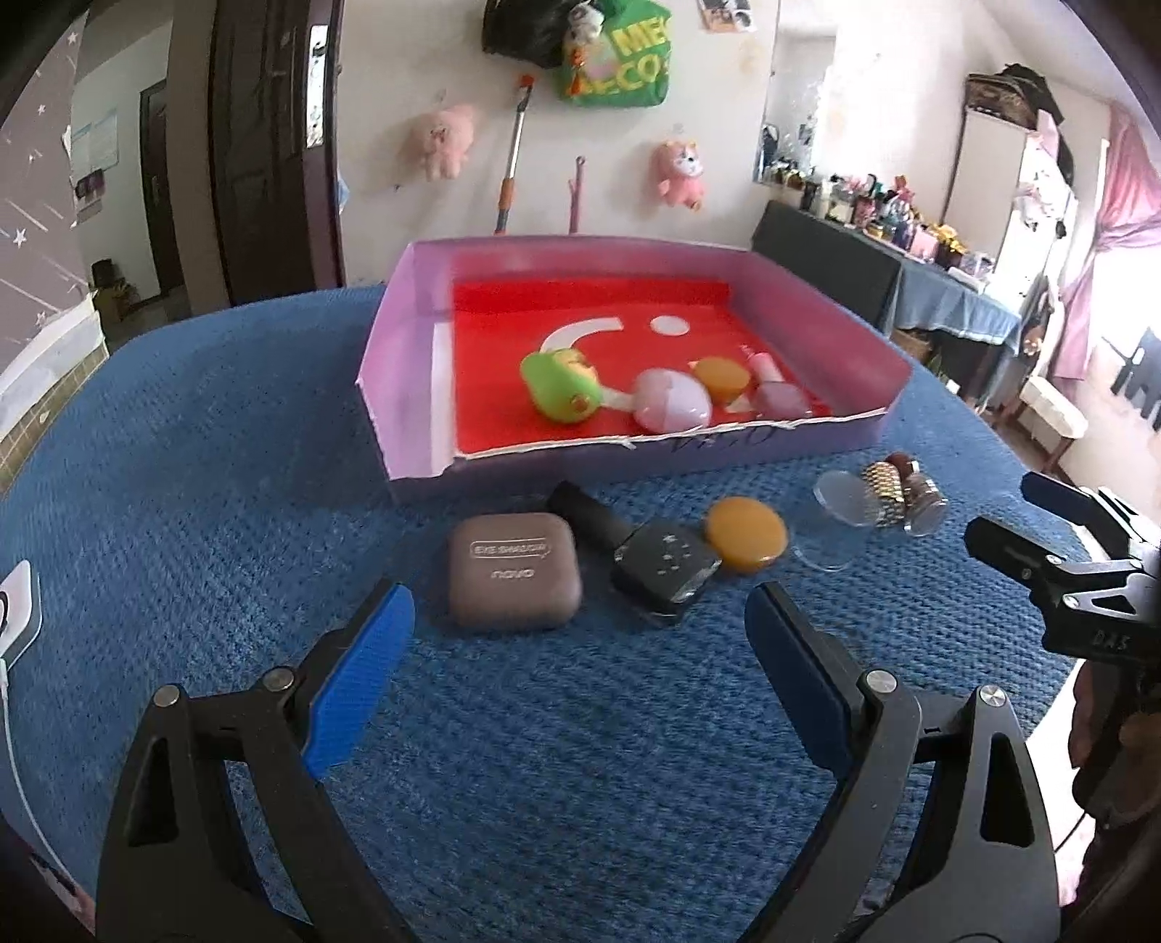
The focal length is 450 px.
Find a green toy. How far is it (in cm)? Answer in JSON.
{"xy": [559, 387], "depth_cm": 24.0}
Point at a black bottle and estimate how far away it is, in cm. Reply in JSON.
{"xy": [638, 548], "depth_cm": 17.5}
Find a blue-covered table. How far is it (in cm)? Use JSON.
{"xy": [219, 437], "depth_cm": 21.8}
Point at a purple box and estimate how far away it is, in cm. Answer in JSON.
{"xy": [407, 377], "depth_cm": 26.6}
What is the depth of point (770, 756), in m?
0.122
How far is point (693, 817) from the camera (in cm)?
10.6
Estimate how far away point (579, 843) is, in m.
0.100
